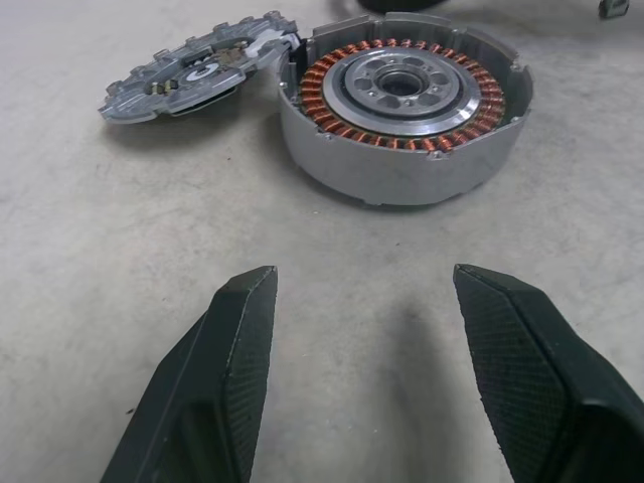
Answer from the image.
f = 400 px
> Quick one: the surface at x=40, y=197 or the surface at x=280, y=305, which is farther out from the camera?
The surface at x=40, y=197
> Depth reading at the surface at x=341, y=168?
About 11.0 cm
> Hey, which is nearer the camera, the surface at x=44, y=164 or the surface at x=530, y=89?
The surface at x=530, y=89
> Compute the depth of the surface at x=374, y=153 in camera coordinates.
About 10.0 cm
> Please tell me the depth of the surface at x=463, y=258 as seen from the camera.
About 10.8 cm
> Using depth, how far is the surface at x=530, y=89 from the surface at x=374, y=153?
About 5.4 cm
